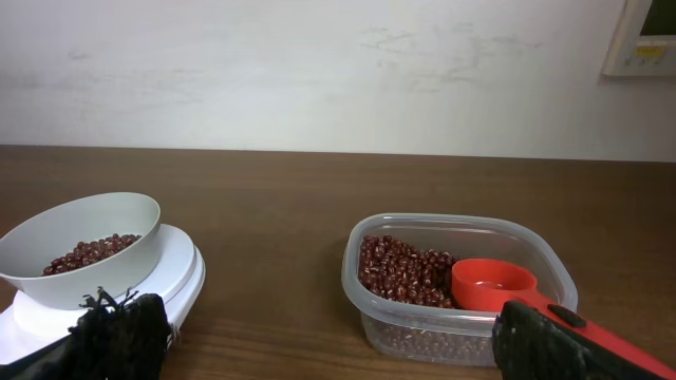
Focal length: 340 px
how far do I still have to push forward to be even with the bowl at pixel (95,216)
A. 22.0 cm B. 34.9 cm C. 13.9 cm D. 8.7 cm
A.

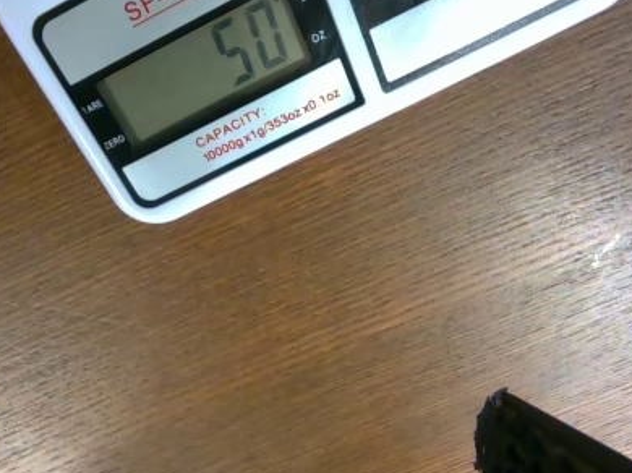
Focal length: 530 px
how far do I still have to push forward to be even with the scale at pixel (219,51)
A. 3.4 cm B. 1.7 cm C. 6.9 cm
C.

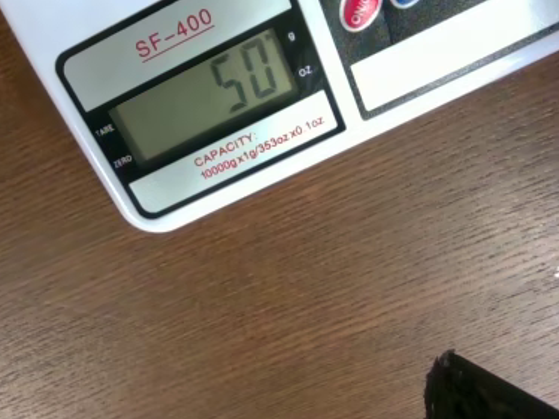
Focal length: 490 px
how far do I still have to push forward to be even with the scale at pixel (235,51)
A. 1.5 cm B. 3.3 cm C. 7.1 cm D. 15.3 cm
C.

